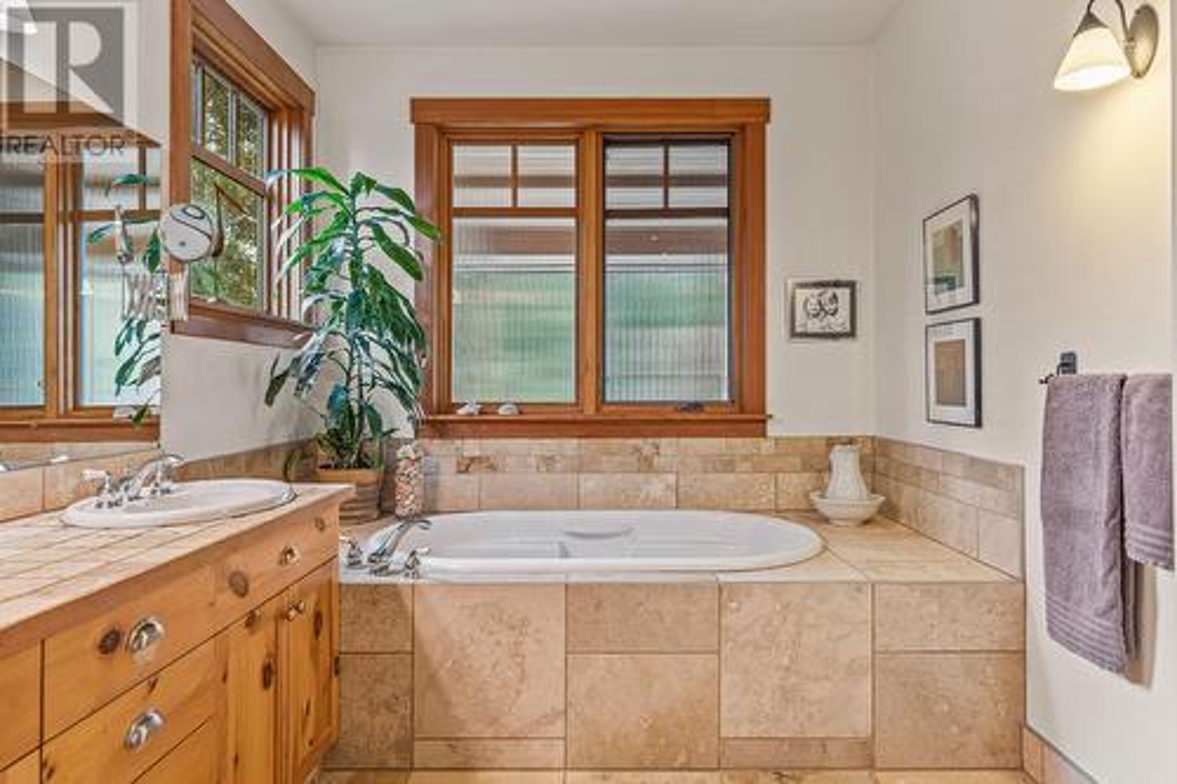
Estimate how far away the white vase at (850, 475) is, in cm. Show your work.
Endpoints: (847, 443), (847, 500)
True span: about 23.8 cm
Span in pixels = 500 - 443 = 57 px
Focal length: about 700 px
Depth = focal length * true span / span in pixels = 700 * 23.8 / 57 = 292.3 cm
